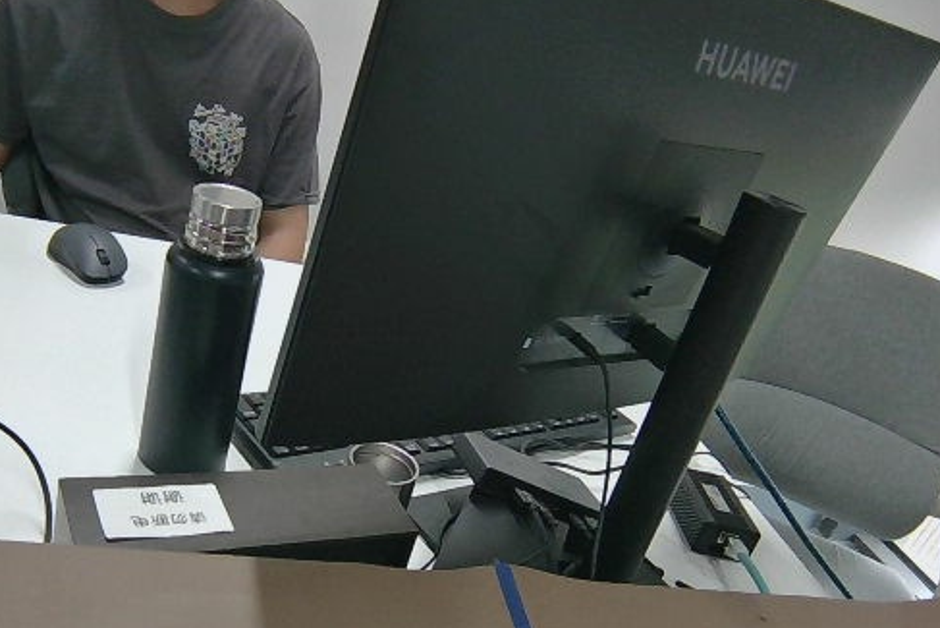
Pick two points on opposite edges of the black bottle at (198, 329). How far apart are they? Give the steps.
Actual span ≈ 6.6 cm
Endpoints: (157, 322), (248, 338)
Apparent span = √((248 − 157)² + (338 − 322)²) = 92 px
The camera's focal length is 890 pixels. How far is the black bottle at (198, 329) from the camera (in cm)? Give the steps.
Distance from the camera = focal length × actual span ÷ apparent span = 890 × 6.6 ÷ 92 = 63.8 cm
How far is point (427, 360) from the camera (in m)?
0.55
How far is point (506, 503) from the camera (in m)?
0.71
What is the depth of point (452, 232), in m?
0.50
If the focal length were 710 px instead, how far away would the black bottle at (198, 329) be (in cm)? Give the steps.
Distance from the camera = focal length × actual span ÷ apparent span = 710 × 6.6 ÷ 92 = 50.9 cm
